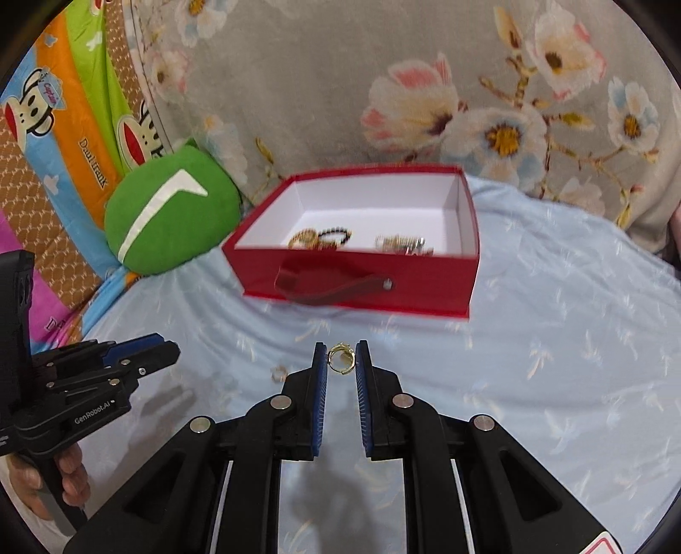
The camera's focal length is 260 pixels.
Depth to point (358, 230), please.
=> 0.457 m
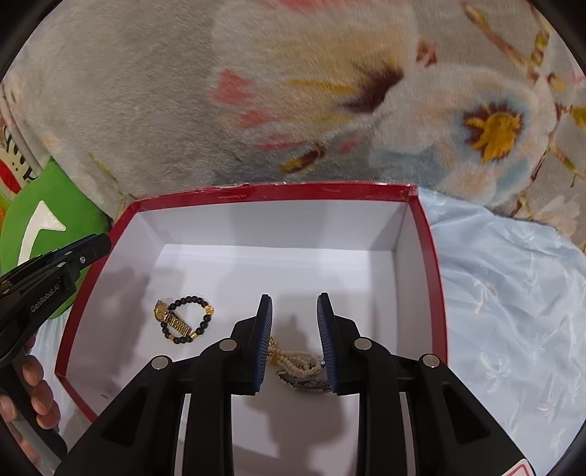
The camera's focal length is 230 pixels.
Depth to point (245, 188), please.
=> 0.194 m
